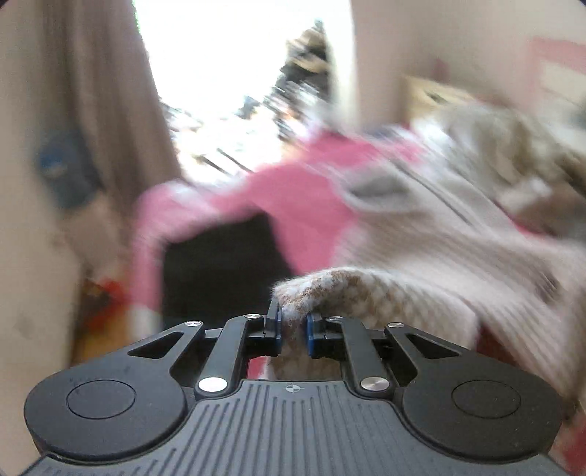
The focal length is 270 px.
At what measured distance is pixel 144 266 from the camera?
19.08 inches

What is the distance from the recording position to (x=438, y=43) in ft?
4.262

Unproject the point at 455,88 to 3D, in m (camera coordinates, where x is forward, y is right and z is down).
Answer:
(1.155, 0.901, -0.864)

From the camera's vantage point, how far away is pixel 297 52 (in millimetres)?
1646

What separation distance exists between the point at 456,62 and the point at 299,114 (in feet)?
4.128

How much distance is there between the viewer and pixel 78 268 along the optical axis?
1057mm

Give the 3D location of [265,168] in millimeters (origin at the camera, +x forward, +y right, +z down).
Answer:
(698, -77, -195)

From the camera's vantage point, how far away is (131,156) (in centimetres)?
119.2

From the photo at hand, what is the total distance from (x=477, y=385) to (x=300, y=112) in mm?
2140

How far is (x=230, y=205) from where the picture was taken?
57.6 centimetres

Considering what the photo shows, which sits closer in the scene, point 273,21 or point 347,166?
point 347,166

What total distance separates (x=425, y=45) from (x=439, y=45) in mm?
127

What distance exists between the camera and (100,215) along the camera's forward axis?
1075 millimetres

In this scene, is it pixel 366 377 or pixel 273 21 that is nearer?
pixel 366 377

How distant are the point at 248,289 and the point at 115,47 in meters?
1.331

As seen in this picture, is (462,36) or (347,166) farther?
(462,36)

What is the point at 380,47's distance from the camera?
1.325 m

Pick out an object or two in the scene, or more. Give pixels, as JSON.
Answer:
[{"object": "houndstooth cardigan", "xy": [421, 256]}]
